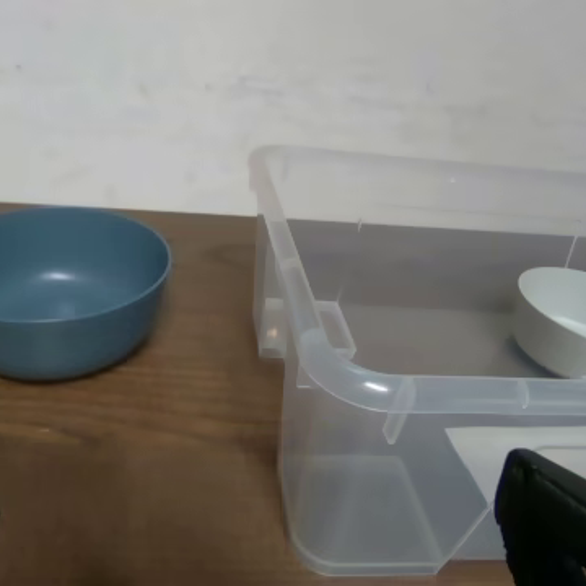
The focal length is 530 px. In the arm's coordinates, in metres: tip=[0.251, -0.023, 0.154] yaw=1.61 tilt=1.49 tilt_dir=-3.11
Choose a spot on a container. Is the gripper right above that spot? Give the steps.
Container: at (352, 375)
Where the gripper would land: below the picture
Error right in the picture ≈ 0.045 m
Error up in the picture ≈ 0.076 m
Picture right, in the arm's axes = (cos(yaw), sin(yaw)) = (cos(1.61), sin(1.61)) = (-0.039, 0.999)
Picture up, in the arm's axes = (-sin(yaw), cos(yaw)) = (-0.999, -0.039)
Move = error right * picture right + error up * picture up = 0.045 * (-0.039, 0.999) + 0.076 * (-0.999, -0.039) = (-0.078, 0.042) m
Goal = tip + move = (0.251, -0.023) + (-0.078, 0.042) = (0.173, 0.019) m
Distance to move = sqrt((-0.078)^2 + 0.042^2) = 0.089 m
Lined up (within 0.02 m)? 0.089 >= 0.02, so no
